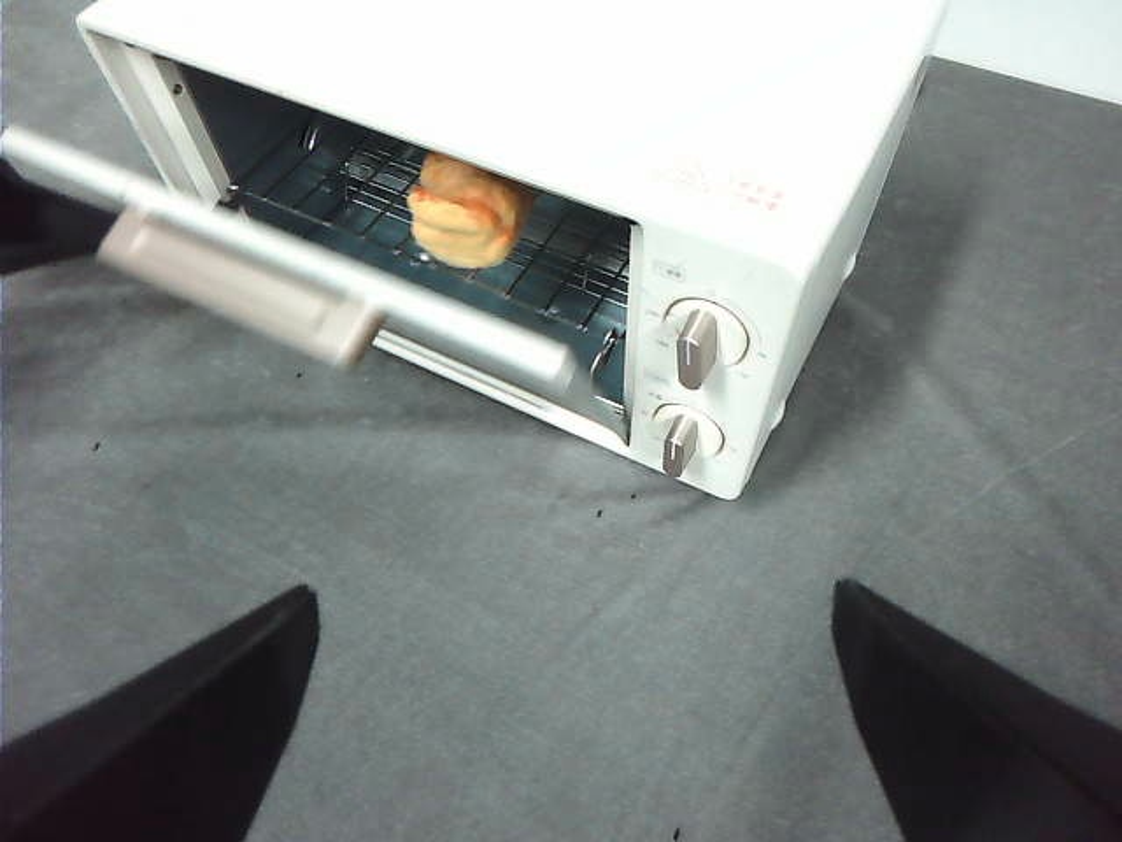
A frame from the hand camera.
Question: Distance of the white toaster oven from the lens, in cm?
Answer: 29.8 cm.

